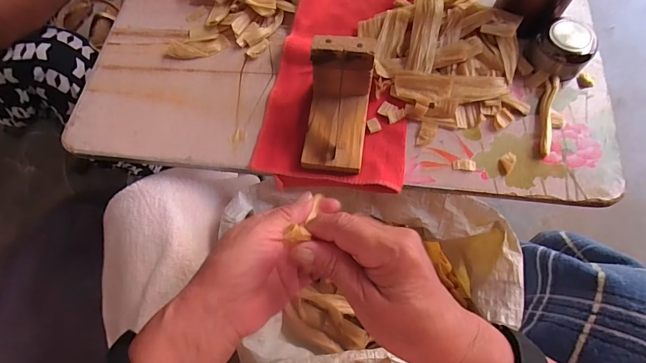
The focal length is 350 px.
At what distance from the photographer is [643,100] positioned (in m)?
0.881

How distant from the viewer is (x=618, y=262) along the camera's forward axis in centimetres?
37.8

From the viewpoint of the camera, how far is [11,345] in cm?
60.3

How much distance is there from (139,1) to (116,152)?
231 mm

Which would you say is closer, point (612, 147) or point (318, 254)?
point (318, 254)

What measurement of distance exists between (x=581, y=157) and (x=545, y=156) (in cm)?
3.6

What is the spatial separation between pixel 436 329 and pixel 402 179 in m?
0.170

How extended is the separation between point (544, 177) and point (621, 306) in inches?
5.16

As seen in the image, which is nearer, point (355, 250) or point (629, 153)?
point (355, 250)

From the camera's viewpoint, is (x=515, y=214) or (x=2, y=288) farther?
(x=515, y=214)

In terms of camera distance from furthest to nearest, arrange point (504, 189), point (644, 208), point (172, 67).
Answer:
point (644, 208) > point (172, 67) > point (504, 189)

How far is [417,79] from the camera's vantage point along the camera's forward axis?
1.252ft

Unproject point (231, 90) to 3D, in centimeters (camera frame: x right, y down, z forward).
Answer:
(-10.7, -10.7, 41.2)

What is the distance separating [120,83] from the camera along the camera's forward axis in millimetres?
422

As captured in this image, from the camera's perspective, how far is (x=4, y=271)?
663mm

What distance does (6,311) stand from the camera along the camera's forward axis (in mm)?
622

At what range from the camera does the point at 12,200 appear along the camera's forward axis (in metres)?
0.896

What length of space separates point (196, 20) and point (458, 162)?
1.214 ft

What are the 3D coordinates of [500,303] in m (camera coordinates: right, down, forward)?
(0.186, 0.128, 0.368)

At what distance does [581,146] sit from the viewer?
364 millimetres

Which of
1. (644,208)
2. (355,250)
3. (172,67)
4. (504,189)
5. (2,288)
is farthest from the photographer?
(644,208)

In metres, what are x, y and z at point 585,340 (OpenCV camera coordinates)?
(0.240, 0.145, 0.320)

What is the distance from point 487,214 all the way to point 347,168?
184mm
